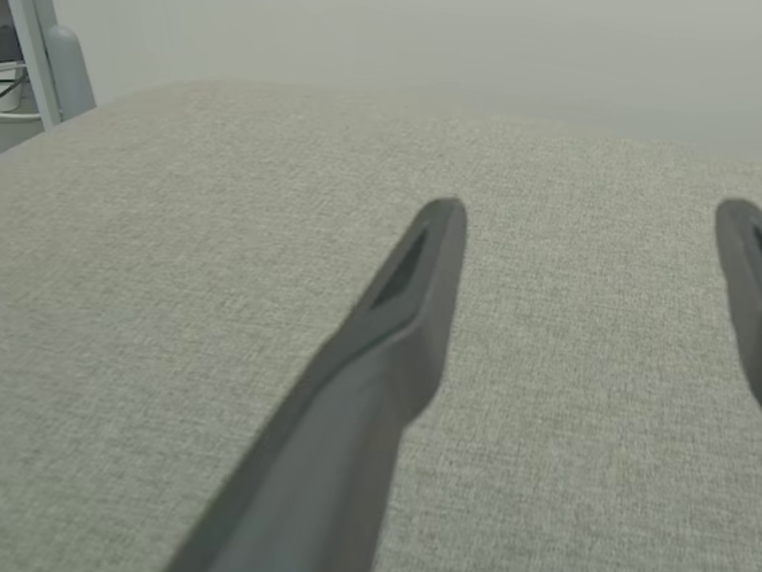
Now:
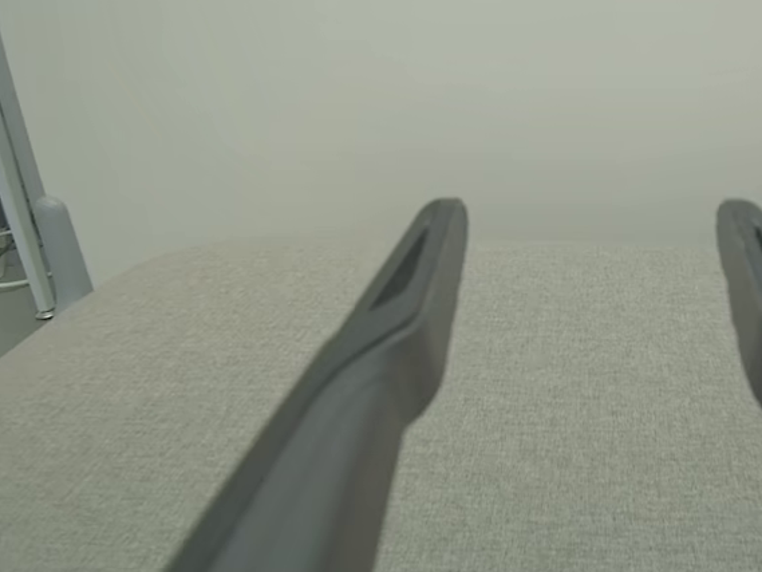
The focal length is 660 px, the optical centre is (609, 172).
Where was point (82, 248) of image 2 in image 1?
[92, 84]
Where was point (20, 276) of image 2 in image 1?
[33, 109]
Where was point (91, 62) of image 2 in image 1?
out of view
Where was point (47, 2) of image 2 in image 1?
out of view
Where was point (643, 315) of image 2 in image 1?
[663, 202]
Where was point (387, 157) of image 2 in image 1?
[409, 24]
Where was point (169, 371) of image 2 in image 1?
[150, 191]
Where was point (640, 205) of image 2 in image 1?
[667, 108]
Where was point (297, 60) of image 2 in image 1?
out of view
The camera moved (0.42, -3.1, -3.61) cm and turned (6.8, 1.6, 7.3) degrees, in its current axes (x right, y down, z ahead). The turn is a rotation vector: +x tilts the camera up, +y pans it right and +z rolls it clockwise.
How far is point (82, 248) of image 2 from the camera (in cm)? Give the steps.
Match in image 1: (92, 84)
Lens distortion: too large to triangulate
Depth ≈ 89.2 cm
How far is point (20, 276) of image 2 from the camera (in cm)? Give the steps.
Match in image 1: (33, 109)
Lens distortion: too large to triangulate
Depth ≈ 119.4 cm
